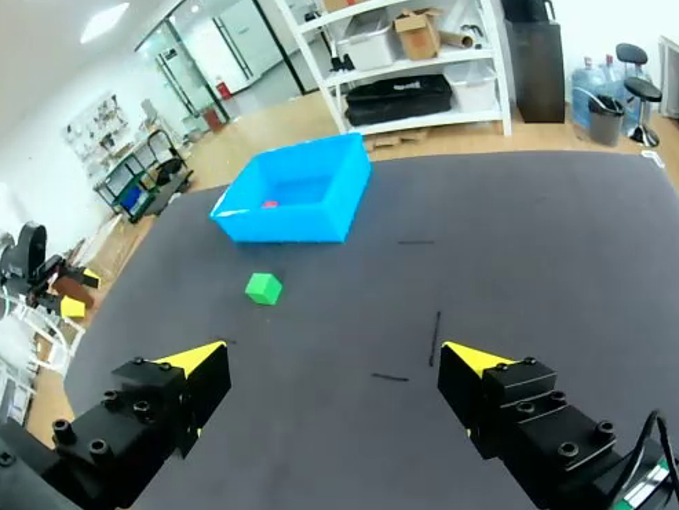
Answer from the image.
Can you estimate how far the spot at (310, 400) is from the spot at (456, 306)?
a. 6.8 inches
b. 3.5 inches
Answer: a
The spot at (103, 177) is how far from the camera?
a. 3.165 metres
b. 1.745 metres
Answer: a
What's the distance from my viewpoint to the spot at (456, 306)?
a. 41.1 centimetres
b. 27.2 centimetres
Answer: b
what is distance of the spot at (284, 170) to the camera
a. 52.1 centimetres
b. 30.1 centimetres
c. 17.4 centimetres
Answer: a
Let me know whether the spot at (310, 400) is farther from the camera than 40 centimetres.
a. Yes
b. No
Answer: b
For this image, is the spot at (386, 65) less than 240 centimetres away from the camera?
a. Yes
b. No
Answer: a
